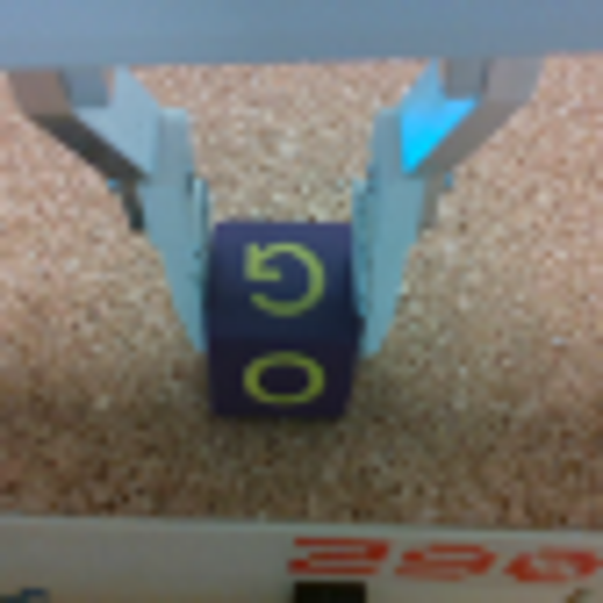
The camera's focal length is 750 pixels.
**Is the spot at [46, 585] further back in the scene than the purple block near [276, 312]? Reply YES or NO.**
YES.

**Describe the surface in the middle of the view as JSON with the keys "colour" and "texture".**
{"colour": "tan-brown", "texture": "speckled, cork-like"}

**The spot at [326, 305] — depth?**
Roughly 0.18 metres.

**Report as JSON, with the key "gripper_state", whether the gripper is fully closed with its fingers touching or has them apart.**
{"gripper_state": "fingers apart"}

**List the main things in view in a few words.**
Gripper fingers, dark purple block with yellow symbols, speckled surface, white strip with red markings

